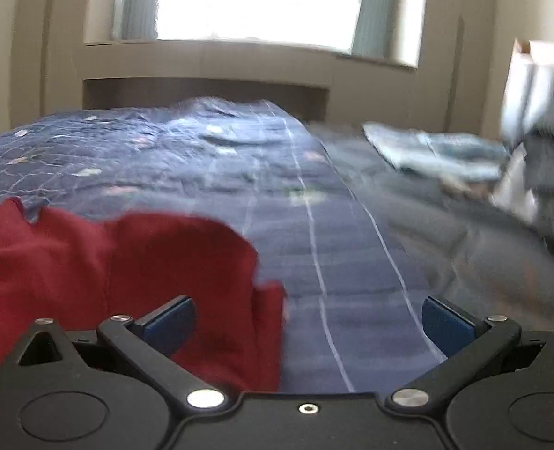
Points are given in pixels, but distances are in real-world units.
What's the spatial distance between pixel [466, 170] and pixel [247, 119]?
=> 24.7 inches.
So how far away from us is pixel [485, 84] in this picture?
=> 68.5 inches.
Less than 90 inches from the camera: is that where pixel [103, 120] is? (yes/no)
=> Yes.
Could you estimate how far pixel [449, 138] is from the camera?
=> 39.4 inches.
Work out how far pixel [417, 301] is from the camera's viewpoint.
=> 9.9 inches.
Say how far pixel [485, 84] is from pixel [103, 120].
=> 80.4 inches.
